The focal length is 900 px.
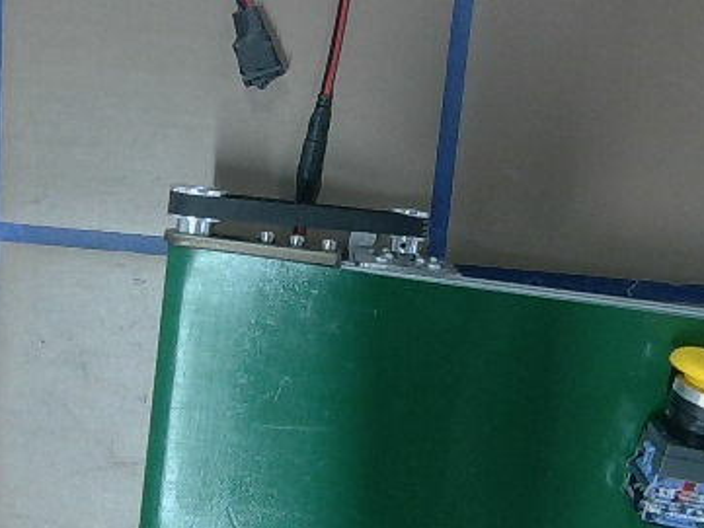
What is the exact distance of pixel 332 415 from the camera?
0.416 m

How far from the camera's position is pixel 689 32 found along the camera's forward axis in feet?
1.539

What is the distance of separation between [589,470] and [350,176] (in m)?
0.188

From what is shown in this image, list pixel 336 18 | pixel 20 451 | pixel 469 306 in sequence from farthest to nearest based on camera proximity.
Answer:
pixel 20 451 > pixel 336 18 > pixel 469 306

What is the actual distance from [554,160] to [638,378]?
124mm

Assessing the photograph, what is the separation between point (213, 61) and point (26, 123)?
103 mm

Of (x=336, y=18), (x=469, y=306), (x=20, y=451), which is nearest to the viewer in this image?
(x=469, y=306)

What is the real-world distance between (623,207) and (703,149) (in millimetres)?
50

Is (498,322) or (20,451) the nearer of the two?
(498,322)

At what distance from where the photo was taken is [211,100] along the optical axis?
46.7cm

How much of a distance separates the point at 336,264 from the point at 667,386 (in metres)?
0.161

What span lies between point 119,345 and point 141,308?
0.079 ft

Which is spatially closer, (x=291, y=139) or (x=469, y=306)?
(x=469, y=306)

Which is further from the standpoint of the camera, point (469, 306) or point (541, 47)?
point (541, 47)

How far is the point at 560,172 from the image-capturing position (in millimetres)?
477

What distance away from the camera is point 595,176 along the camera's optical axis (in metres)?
0.478

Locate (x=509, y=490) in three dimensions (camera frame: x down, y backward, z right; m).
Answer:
(0.105, -0.422, 0.073)

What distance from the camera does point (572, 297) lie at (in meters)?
0.416

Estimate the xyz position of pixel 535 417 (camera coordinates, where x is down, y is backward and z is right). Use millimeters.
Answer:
(71, -418, 84)

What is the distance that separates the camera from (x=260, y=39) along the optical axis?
45.2 centimetres

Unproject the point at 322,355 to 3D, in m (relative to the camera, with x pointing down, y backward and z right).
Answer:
(0.042, -0.413, -0.013)

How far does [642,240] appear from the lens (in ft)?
1.587

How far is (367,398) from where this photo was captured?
41.5cm
